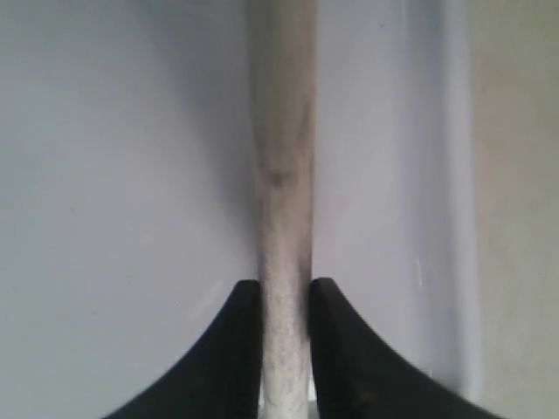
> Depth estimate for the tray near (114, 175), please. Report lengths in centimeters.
The camera is 13.3 centimeters from the tray near (114, 175).
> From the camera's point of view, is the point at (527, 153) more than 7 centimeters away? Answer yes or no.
Yes.
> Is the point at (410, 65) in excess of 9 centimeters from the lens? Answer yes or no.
Yes.
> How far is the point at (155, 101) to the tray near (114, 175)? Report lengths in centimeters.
I get 2.6 centimeters.
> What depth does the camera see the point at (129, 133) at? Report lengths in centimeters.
Roughly 13.0 centimeters from the viewpoint.
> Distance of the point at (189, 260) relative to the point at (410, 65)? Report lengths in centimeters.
Best guess: 9.0 centimeters.
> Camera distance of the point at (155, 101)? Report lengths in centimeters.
It's about 12.8 centimeters away.
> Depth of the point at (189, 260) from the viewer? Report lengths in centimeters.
13.9 centimeters from the camera.
